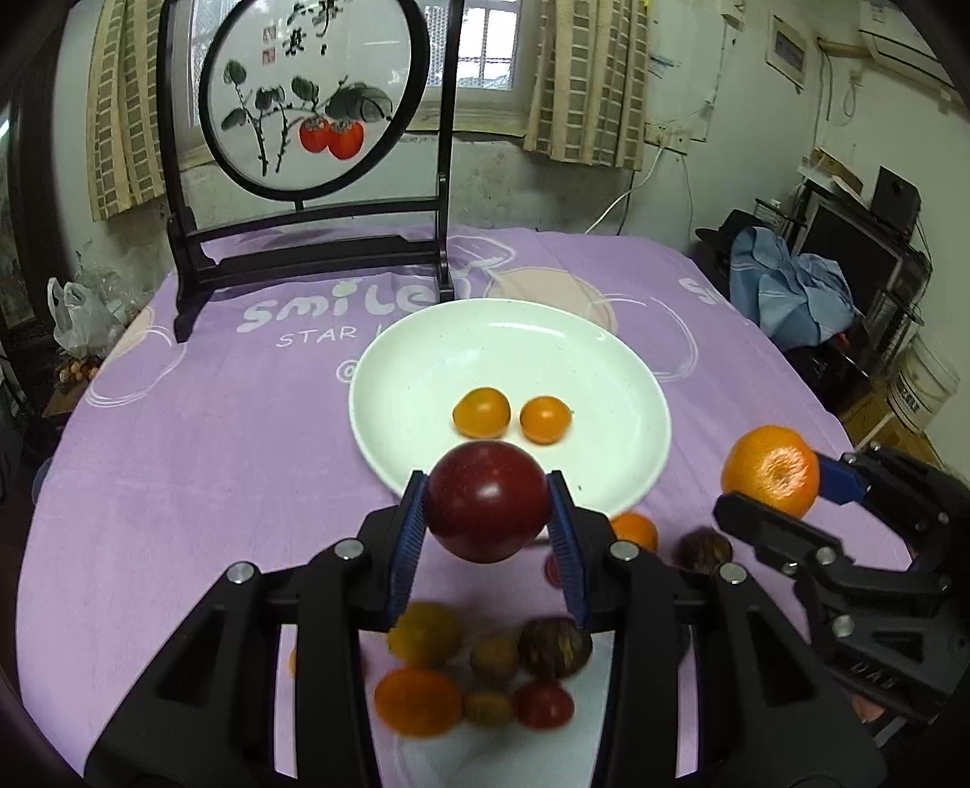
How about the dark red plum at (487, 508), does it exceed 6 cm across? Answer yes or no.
No.
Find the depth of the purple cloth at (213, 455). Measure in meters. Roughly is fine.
Roughly 0.24 m from the viewpoint.
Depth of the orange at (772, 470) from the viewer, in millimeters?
I'd say 101 mm.
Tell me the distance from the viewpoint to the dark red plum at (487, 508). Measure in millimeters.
I'd say 94 mm.
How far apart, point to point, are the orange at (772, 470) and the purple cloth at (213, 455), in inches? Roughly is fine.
I get 14 in.
